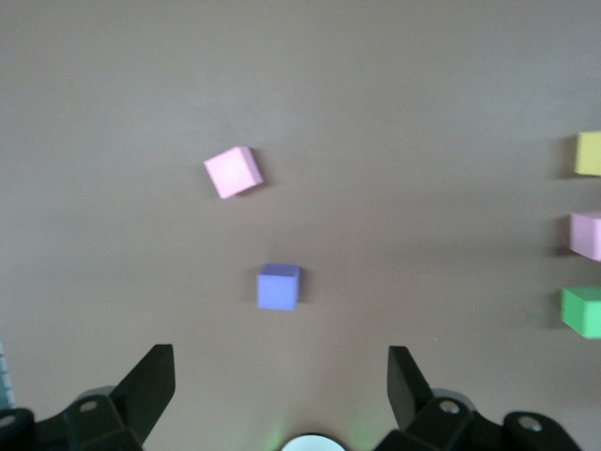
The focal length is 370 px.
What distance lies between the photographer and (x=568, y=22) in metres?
0.525

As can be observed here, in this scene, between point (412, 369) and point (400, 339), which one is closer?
point (412, 369)

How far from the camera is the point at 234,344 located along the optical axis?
697 mm

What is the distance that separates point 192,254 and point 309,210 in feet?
0.754

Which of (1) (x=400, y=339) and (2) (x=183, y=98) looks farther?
(1) (x=400, y=339)

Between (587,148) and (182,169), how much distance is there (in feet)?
2.114

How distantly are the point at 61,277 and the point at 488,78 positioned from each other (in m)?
0.838

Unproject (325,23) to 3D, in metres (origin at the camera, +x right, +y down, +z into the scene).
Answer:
(0.034, -0.321, 0.562)

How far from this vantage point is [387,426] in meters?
0.697

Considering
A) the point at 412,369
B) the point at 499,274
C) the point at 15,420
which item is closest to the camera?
the point at 15,420

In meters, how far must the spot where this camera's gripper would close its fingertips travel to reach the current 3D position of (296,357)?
0.554

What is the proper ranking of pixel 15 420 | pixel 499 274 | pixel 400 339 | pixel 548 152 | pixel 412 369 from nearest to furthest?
pixel 15 420 < pixel 412 369 < pixel 548 152 < pixel 499 274 < pixel 400 339

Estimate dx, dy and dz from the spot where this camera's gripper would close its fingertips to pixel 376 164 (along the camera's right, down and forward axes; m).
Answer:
(0.129, -0.168, 0.433)

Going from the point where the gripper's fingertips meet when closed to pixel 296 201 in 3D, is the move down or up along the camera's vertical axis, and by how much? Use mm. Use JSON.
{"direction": "up", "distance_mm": 110}

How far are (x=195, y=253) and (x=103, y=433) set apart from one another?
1.951 feet

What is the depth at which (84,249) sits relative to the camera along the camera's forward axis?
68.9cm

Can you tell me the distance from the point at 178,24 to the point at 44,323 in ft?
2.078

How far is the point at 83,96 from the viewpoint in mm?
627

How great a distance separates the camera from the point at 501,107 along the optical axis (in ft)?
1.831

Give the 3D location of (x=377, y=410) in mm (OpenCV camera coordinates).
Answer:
(142, 345, 692)

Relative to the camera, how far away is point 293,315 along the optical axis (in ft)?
2.202

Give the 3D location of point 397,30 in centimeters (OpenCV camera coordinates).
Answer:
(14.4, -30.4, 55.2)

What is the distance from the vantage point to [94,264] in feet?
2.272

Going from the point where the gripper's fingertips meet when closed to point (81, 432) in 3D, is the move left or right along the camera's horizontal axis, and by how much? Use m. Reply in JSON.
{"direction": "left", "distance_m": 0.047}

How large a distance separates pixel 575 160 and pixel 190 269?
0.669 meters

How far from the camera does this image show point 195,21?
1.912 feet

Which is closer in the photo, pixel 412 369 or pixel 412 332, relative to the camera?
pixel 412 369
